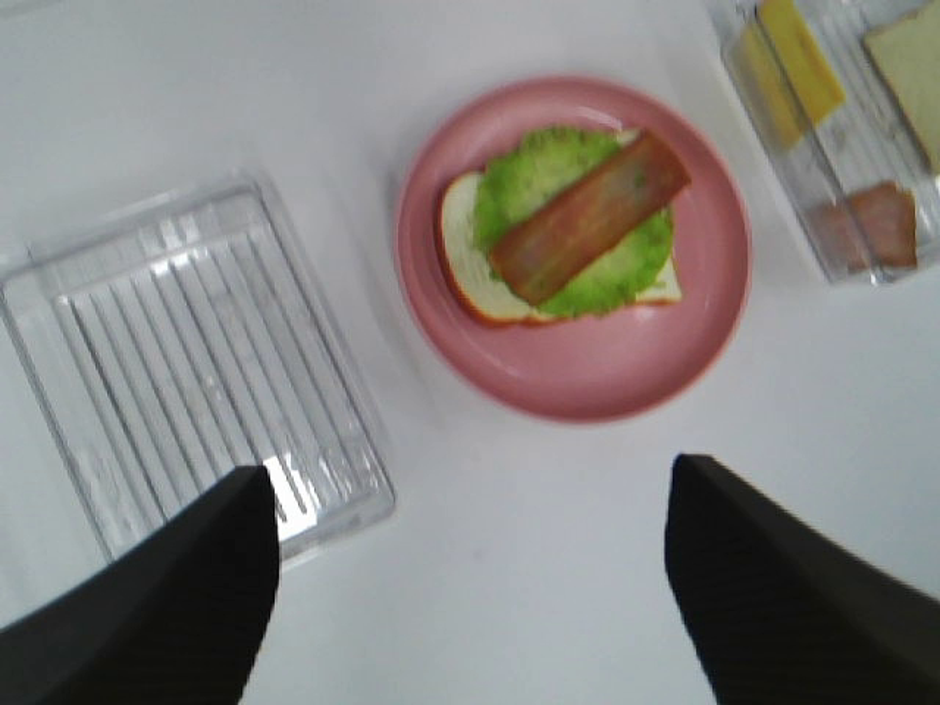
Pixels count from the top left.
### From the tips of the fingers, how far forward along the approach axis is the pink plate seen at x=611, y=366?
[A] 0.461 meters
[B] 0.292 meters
B

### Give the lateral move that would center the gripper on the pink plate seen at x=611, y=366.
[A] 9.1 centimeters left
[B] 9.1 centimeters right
B

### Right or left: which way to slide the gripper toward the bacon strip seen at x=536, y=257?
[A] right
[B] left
A

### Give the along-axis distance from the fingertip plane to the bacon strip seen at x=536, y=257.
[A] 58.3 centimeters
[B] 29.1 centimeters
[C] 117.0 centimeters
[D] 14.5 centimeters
B

